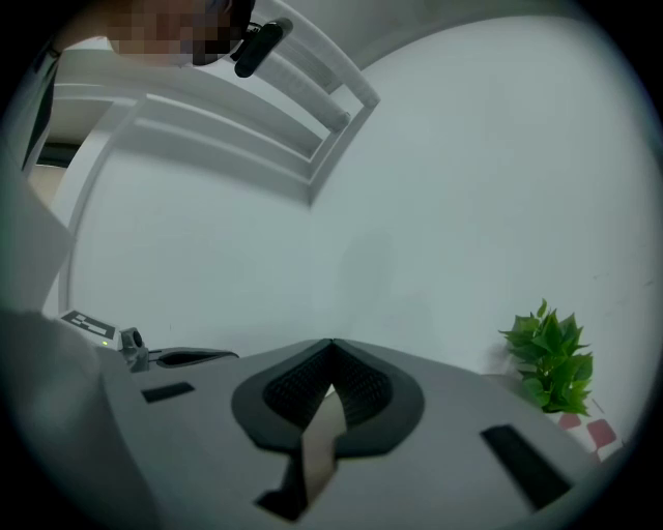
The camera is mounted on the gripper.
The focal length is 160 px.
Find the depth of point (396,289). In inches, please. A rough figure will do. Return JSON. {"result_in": 18}
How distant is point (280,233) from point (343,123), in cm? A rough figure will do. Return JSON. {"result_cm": 65}
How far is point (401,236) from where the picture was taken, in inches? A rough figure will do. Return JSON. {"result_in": 18}
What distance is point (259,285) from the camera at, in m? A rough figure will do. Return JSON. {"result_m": 0.54}
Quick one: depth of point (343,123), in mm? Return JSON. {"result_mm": 649}
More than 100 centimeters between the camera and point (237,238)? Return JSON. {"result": false}
